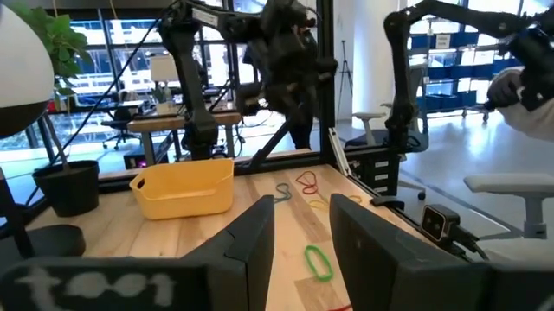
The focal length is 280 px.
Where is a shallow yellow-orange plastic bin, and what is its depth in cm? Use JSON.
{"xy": [183, 189], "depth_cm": 68.0}
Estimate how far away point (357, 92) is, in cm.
391.9
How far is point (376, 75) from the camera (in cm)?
368.7
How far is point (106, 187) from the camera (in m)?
0.726
